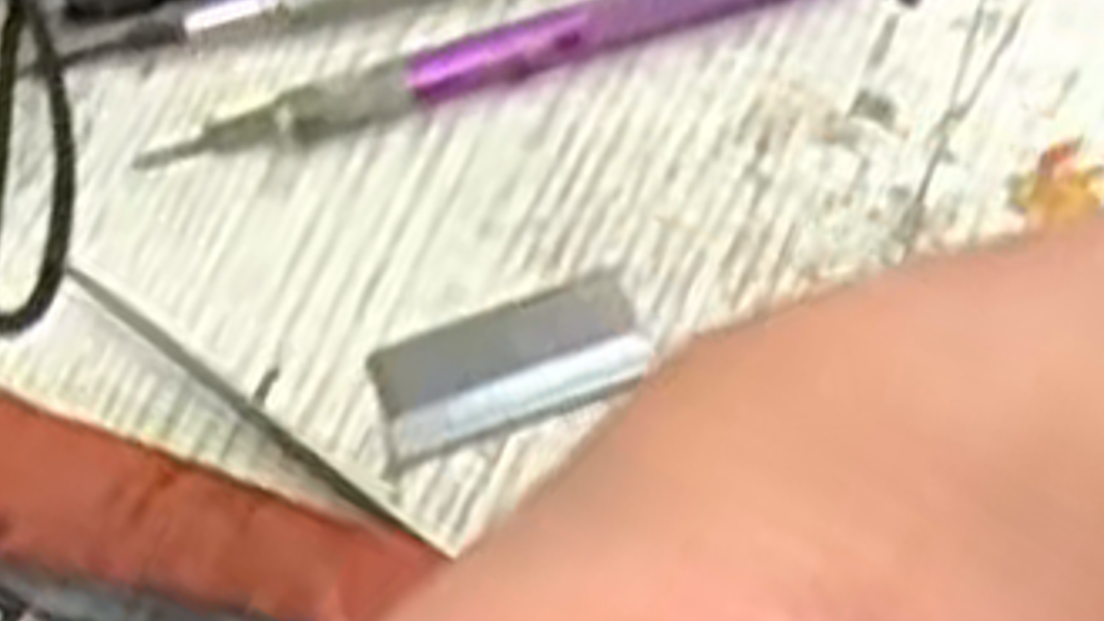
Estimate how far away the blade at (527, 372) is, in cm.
37.6
